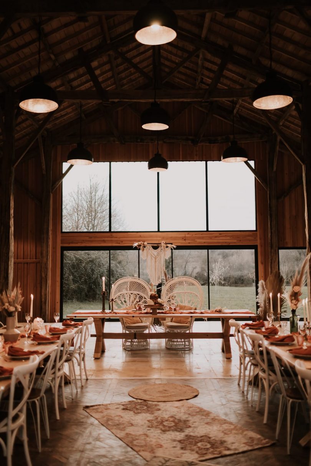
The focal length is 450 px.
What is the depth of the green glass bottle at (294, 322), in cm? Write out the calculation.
Edge pixels: (293, 309), (293, 333)
Actual span ≈ 30.3 cm
Span in the image = 333 - 309 = 24 px
Distance from the camera = focal length × actual span / span in the image = 450 × 30.3 / 24 = 568.1 cm
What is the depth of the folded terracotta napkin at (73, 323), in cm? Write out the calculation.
Edge pixels: (62, 322), (82, 324)
Actual span ≈ 28.6 cm
Span in the image = √((82 - 62)² + (324 - 322)²) = 20 px
Distance from the camera = focal length × actual span / span in the image = 450 × 28.6 / 20 = 643.5 cm
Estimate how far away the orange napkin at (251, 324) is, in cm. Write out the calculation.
Edge pixels: (241, 327), (264, 323)
Actual span ≈ 30.1 cm
Span in the image = √((264 - 241)² + (327 - 323)²) = 23 px
Distance from the camera = focal length × actual span / span in the image = 450 × 30.1 / 23 = 588.9 cm
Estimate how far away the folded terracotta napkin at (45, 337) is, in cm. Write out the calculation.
Edge pixels: (32, 336), (59, 339)
Actual span ≈ 29.8 cm
Span in the image = √((59 - 32)² + (339 - 336)²) = 27 px
Distance from the camera = focal length × actual span / span in the image = 450 × 29.8 / 27 = 496.7 cm
